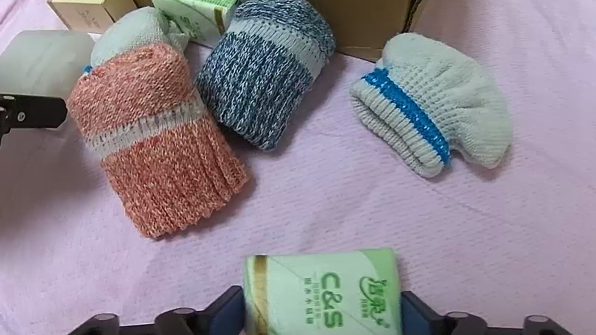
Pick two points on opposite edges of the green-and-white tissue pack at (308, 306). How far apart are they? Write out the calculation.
Physical span ≈ 5.6 cm
Endpoints: (246, 310), (399, 301)
Span in the image = √((399 − 246)² + (310 − 301)²) = 153 px
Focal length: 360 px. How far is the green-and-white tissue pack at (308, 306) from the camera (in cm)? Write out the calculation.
Depth = focal length × physical span / span in the image = 360 × 5.6 / 153 = 13.2 cm
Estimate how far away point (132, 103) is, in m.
0.13
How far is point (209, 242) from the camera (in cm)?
16.7
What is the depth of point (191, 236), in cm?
16.7
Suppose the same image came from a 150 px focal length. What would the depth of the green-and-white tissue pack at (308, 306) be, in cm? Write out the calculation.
Depth = focal length × physical span / span in the image = 150 × 5.6 / 153 = 5.5 cm
